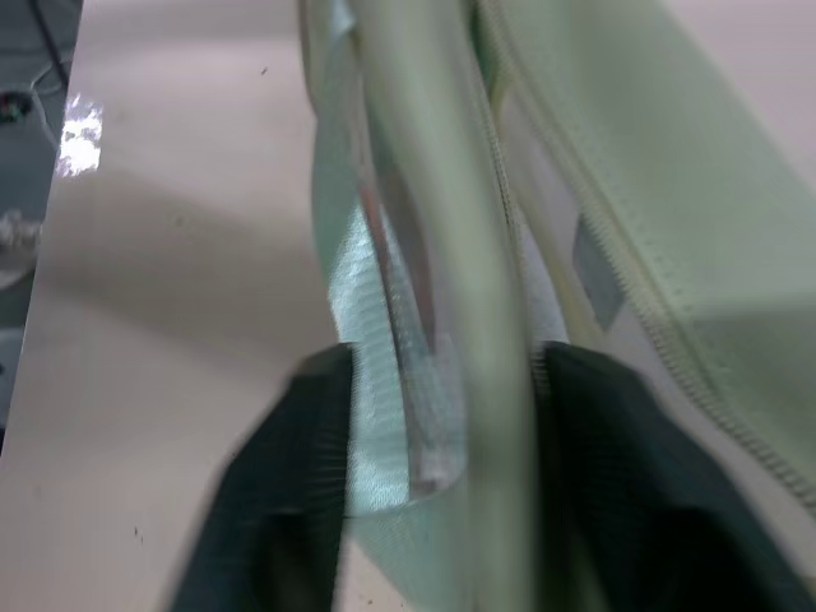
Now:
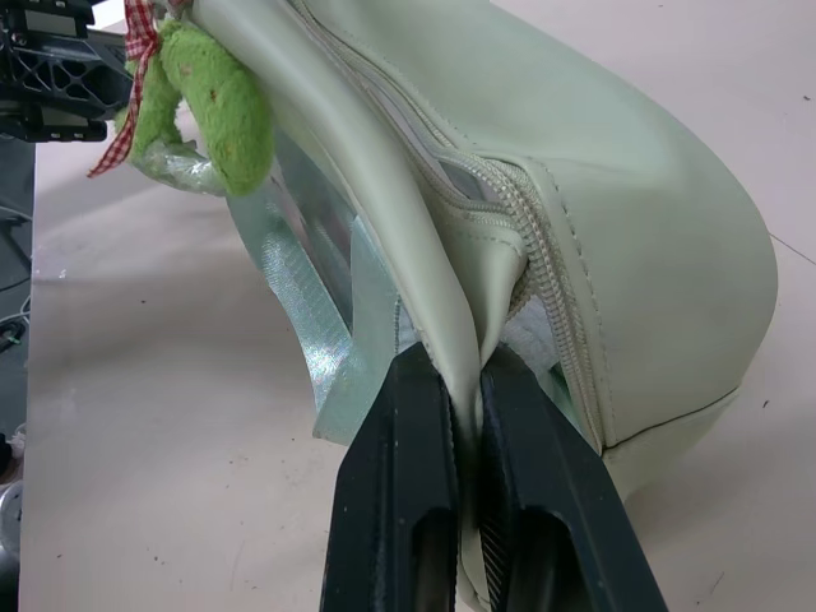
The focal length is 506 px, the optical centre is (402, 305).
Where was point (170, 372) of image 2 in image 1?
[190, 325]
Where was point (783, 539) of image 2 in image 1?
out of view
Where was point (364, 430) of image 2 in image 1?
on the gripper
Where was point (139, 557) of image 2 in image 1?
[116, 525]
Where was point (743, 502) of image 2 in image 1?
out of view
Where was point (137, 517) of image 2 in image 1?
[122, 479]
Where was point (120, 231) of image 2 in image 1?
[171, 117]
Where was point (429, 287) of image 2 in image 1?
moved
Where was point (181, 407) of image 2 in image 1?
[194, 372]
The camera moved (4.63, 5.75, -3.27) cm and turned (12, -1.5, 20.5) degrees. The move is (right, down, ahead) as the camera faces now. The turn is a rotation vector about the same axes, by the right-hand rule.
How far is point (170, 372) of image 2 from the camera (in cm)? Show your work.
Same point in image 1: (190, 325)
Lens distortion: small
Corrected for the turn = (190, 325) rotated by (-12, 1.5, -20.5) degrees = (236, 505)
Shift in y = 505 - 372 = 133 px
Pixels from centre = 505 - 305 = 200 px
Depth = (focal length * move down - pixels from centre * move ahead) / shift = (506 * 5.75 - 200 * (-3.27)) / 133 = (2909.5 - (-654)) / 133 = 3563.5 / 133 = 26.8 cm
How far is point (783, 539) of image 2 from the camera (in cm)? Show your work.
Same point in image 1: out of view, so can't triangulate
Estimated depth ~ 17.0 cm
